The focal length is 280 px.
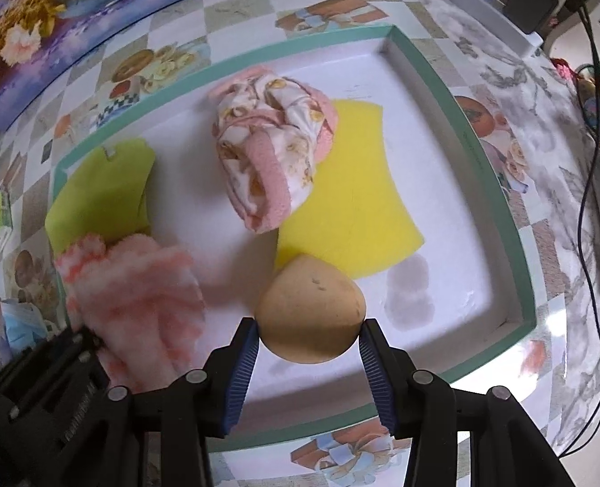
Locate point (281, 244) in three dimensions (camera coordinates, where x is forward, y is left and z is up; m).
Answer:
(0.142, 0.009, -0.001)

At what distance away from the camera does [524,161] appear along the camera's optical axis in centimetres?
15.9

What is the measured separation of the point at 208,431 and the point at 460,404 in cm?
7.4

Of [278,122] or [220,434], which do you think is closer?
[220,434]

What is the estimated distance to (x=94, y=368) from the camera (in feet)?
0.290

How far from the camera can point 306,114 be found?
11.8 cm

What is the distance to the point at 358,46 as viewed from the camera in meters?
0.169

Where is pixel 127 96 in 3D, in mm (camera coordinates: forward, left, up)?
(190, 160, 137)

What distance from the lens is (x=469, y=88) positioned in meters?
0.171

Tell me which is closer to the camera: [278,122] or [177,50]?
[278,122]

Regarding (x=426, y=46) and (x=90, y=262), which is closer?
(x=90, y=262)

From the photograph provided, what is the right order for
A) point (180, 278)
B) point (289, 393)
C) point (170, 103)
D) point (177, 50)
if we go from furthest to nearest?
point (177, 50) → point (170, 103) → point (289, 393) → point (180, 278)

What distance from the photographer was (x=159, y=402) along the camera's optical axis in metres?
0.065

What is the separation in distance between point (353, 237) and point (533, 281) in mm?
146

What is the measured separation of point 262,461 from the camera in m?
0.145

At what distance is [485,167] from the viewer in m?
0.143

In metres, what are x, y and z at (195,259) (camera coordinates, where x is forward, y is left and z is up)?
(0.163, 0.065, -0.010)

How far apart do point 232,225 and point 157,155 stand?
0.084m

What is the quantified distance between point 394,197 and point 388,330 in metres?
0.080

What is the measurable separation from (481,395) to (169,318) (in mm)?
145

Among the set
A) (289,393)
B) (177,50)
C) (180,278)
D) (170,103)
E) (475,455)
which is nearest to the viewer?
(475,455)

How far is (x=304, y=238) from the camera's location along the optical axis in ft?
0.468

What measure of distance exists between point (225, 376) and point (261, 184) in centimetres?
7.1
